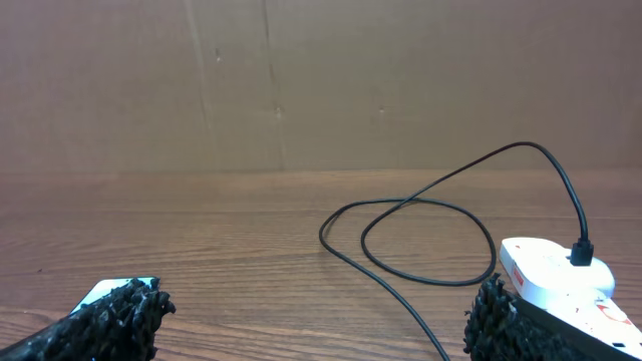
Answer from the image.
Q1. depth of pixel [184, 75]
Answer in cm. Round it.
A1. about 62cm

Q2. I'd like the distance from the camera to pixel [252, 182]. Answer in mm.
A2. about 625mm

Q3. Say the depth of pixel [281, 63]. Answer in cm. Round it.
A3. about 58cm

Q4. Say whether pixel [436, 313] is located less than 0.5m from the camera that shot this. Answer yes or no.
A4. yes

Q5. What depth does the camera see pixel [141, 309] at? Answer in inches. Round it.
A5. about 3in

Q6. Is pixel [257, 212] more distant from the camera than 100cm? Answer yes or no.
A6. no

